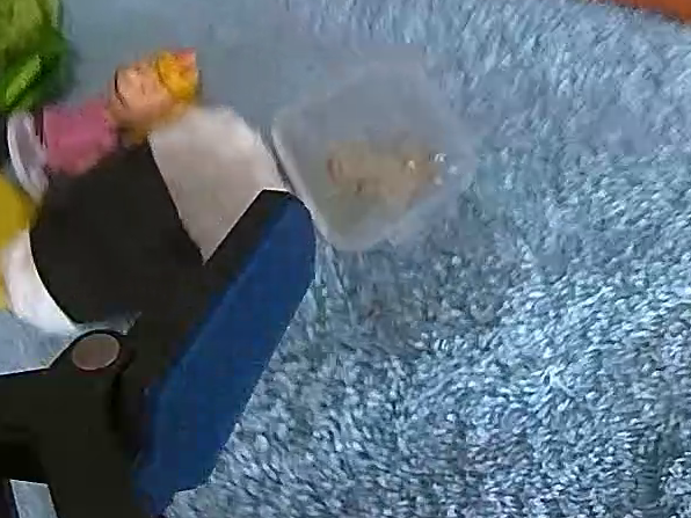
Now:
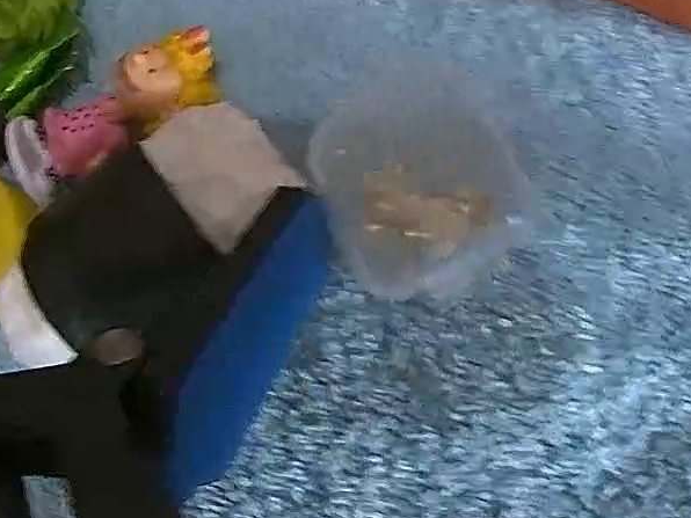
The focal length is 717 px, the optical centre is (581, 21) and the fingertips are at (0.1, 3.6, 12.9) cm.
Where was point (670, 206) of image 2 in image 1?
[594, 149]
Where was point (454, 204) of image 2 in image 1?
[405, 163]
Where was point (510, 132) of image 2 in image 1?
[451, 98]
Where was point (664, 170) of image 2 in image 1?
[588, 118]
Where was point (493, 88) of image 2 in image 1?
[434, 61]
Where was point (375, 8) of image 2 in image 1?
[326, 1]
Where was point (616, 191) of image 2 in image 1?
[546, 139]
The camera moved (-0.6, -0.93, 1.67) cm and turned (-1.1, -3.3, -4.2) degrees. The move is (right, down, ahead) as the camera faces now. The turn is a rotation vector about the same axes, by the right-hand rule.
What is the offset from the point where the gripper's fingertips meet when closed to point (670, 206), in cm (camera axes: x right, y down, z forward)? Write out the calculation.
Same point in image 1: (594, 149)
Lens distortion: too large to triangulate
Depth by eye ≈ 11.9 cm
Right of the camera = (x - centre x) · depth / focal length = (670 - 581) · 11.9 / 717 = 1.5 cm
Down from the camera = (y - centre y) · depth / focal length = (206 - 21) · 11.9 / 717 = 3.1 cm
Offset = (right, down, depth) - fingertips = (1.5, 3.1, 11.9) - (0.1, 3.6, 12.9) = (1.4, -0.5, -1.0) cm
Would closing now pinch that exact spot? yes
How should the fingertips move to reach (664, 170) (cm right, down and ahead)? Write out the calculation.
Same point in image 1: (588, 118)
Lens distortion: small
With the camera's turn undone = (588, 118) rotated by (1.1, 3.3, 4.2) degrees = (623, 106)
Parallax in y = 106 - 170 = -64 px
Pixels from centre = 106 - 21 = 85 px
Depth = (focal length · move down - pixels from centre · move ahead) / parallax = (717 · (-0.93) - 85 · 1.67) / (-64) = (-666.81 - 141.95) / (-64) = -808.76 / (-64) = 12.6 cm
Right of the camera = (x - centre x) · depth / focal length = (664 - 581) · 12.6 / 717 = 1.5 cm
Down from the camera = (y - centre y) · depth / focal length = (170 - 21) · 12.6 / 717 = 2.6 cm
Offset = (right, down, depth) - fingertips = (1.5, 2.6, 12.6) - (0.1, 3.6, 12.9) = (1.4, -1.0, -0.3) cm
Would closing now pinch that exact spot? maybe
